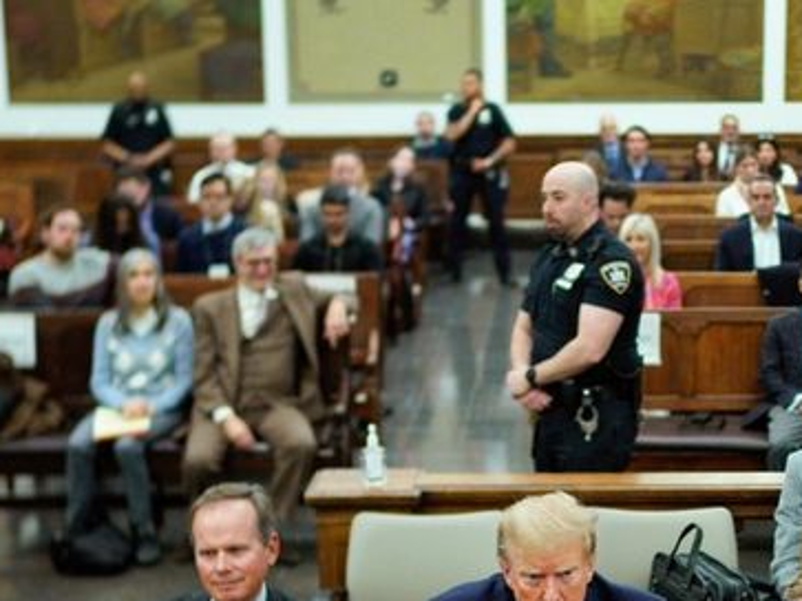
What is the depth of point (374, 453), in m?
5.37
